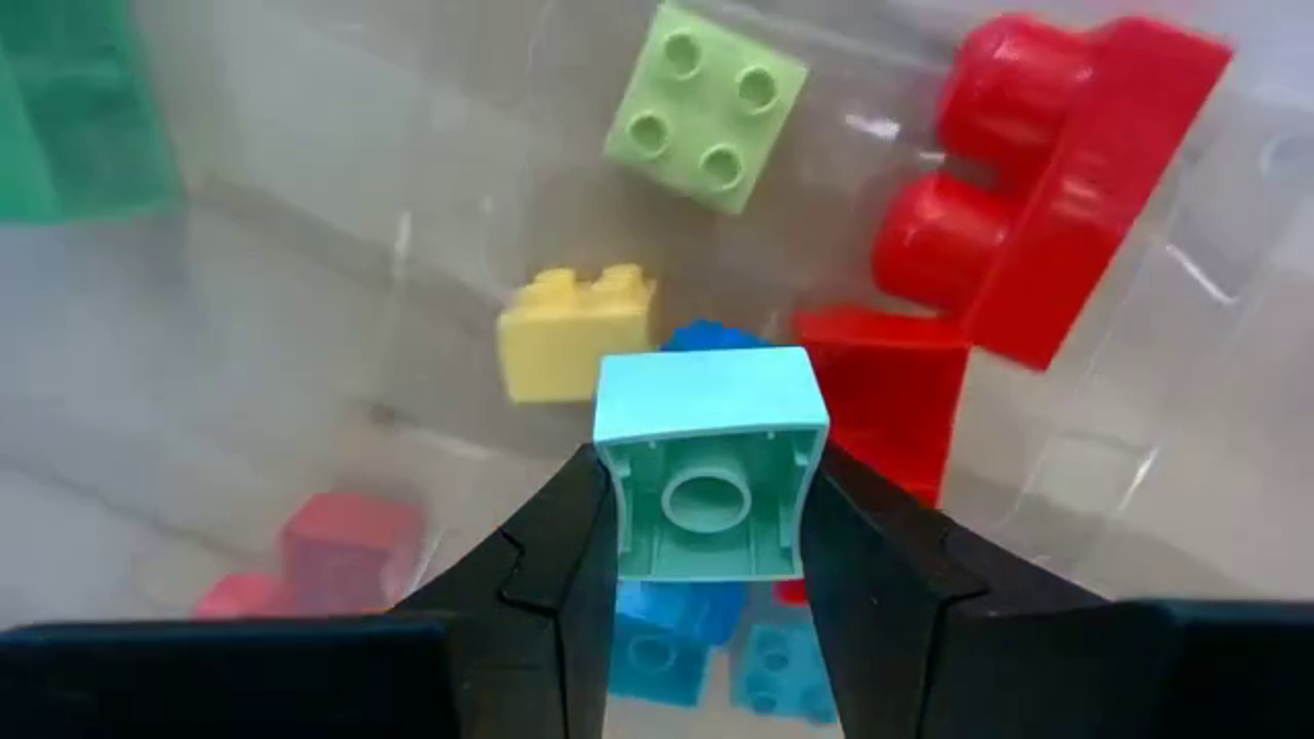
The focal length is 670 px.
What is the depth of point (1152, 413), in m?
0.168
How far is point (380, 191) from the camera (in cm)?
16.8
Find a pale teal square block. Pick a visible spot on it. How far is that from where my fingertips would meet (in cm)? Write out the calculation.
Where the fingertips would meet: at (719, 484), depth ≈ 10.9 cm
Pale teal square block: at (711, 462), depth ≈ 9.5 cm
Ahead = object depth − fingertip depth = 9.5 − 10.9 = -1.4 cm
Right of the fingertips ≈ -0.3 cm
Down from the fingertips ≈ -0.5 cm
Total distance = √(ahead² + right² + down²) = √((-1.4)² + (-0.3)² + (-0.5)²) = 1.5 cm
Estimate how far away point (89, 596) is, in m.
0.226
